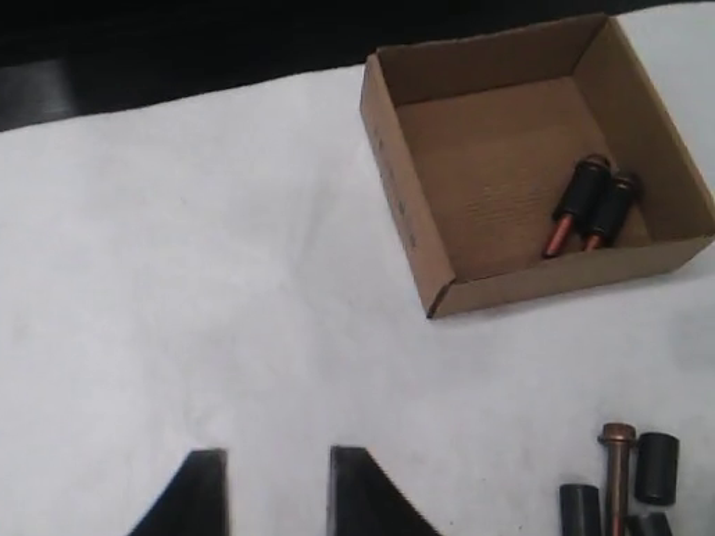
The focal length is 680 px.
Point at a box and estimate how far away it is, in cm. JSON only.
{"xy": [549, 282], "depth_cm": 37.3}
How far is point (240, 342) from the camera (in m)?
0.39
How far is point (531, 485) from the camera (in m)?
0.36
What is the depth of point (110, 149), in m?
0.44
